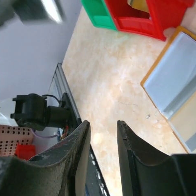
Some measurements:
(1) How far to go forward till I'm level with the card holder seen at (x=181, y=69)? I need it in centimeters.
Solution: 9.0 cm
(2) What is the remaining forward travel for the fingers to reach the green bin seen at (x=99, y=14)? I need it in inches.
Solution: 12.5 in
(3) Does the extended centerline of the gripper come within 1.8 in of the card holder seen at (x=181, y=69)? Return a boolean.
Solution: False
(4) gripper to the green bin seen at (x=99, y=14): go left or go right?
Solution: Left
